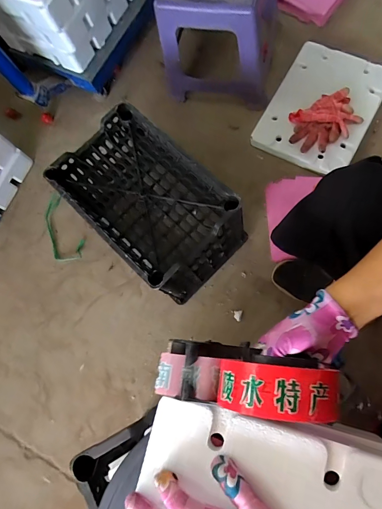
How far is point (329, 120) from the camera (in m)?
0.810
